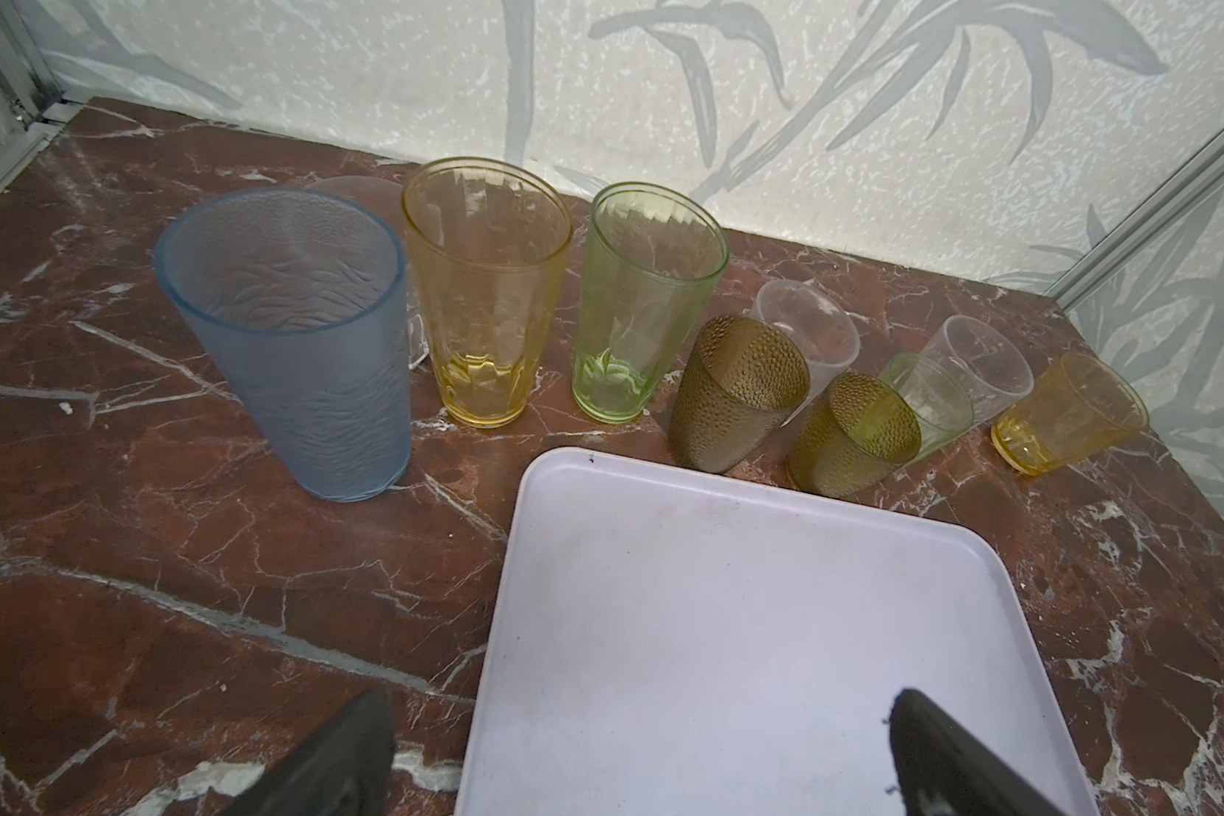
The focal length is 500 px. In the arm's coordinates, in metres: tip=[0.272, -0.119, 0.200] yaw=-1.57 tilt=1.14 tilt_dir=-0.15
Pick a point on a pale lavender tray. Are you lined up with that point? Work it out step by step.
Pale lavender tray: pixel (705, 650)
Where the gripper would land, going straight down: (527, 791)
Error right in the picture ≈ 0.097 m
Error up in the picture ≈ 0.069 m
Picture right, in the arm's axes = (cos(yaw), sin(yaw)) = (cos(-1.57), sin(-1.57)) = (0.001, -1.000)
Picture up, in the arm's axes = (-sin(yaw), cos(yaw)) = (1.000, 0.001)
Move = error right * picture right + error up * picture up = 0.097 * (0.001, -1.000) + 0.069 * (1.000, 0.001) = (0.069, -0.097) m
Target = tip + move = (0.272, -0.119) + (0.069, -0.097) = (0.341, -0.216) m
Distance to move = sqrt(0.069^2 + (-0.097)^2) = 0.119 m
Lined up (within 0.02 m)? 0.119 >= 0.02, so no
